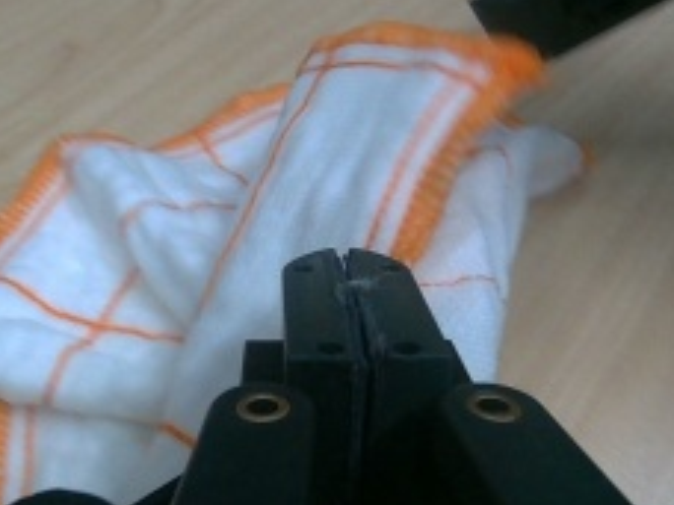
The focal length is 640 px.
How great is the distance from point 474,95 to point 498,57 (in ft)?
0.052

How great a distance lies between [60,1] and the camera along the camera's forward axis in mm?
254

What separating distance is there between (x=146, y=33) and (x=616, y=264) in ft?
0.610

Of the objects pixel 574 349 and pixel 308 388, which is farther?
pixel 574 349

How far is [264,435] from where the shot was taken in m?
0.067

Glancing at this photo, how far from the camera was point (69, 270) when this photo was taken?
167 millimetres

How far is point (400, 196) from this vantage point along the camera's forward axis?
0.395 ft

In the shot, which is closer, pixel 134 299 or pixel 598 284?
pixel 134 299

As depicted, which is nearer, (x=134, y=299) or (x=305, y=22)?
(x=134, y=299)

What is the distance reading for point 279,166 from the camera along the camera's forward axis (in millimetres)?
138

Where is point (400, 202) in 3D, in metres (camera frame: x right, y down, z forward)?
(0.011, -0.009, 0.118)

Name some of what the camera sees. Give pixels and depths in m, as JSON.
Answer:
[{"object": "cloth", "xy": [246, 270], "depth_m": 0.121}]

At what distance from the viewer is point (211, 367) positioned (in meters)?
0.114

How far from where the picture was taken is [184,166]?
19.4 cm

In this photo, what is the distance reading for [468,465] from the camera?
64 mm

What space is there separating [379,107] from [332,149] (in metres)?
0.012

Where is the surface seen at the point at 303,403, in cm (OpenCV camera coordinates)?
(-0.4, 1.7, 7.2)

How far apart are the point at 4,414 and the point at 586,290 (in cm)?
16.2
